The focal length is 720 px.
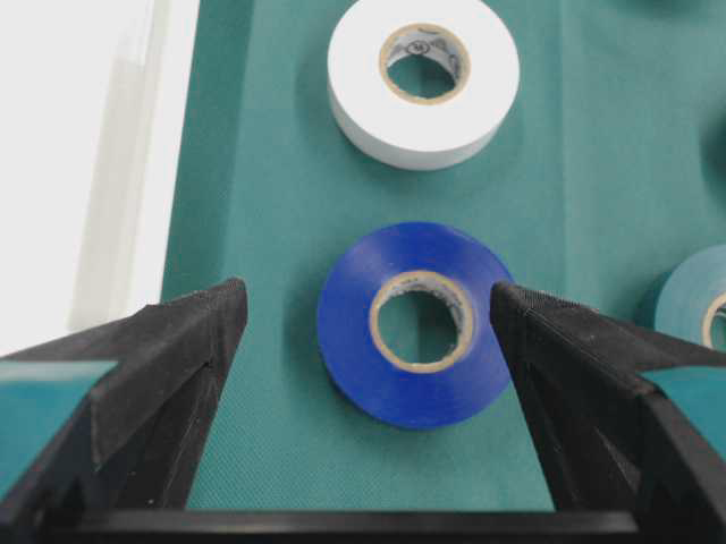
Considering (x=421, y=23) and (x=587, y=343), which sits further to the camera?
(x=421, y=23)

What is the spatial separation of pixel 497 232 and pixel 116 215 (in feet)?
0.489

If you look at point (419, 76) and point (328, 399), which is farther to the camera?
point (419, 76)

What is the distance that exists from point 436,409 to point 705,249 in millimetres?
120

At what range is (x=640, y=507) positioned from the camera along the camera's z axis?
0.100 metres

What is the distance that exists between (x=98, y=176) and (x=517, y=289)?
189mm

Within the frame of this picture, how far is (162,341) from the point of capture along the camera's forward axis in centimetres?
11.8

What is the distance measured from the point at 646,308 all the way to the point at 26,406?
0.779ft

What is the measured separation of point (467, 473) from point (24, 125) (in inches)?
8.54

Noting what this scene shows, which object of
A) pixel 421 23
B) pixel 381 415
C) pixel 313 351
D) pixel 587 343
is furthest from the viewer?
pixel 421 23

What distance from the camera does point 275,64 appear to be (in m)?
0.303

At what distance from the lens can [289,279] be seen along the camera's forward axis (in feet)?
0.908

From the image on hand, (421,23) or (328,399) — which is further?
(421,23)

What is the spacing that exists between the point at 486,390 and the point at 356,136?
0.111 m

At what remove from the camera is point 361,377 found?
0.817 feet

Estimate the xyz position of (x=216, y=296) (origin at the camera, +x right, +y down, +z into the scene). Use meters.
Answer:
(-0.027, 0.006, 0.146)

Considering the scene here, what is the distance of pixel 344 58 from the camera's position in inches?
11.22

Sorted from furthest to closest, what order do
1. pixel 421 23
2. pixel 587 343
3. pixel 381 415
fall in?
pixel 421 23
pixel 381 415
pixel 587 343

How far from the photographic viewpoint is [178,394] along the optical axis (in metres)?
0.139

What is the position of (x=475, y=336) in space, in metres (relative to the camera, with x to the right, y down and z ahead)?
(0.044, 0.025, 0.255)

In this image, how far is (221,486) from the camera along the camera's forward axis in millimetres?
253

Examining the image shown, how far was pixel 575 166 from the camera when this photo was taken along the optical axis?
297 millimetres

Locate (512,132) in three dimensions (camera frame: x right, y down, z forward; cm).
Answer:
(6.7, -5.6, 30.0)
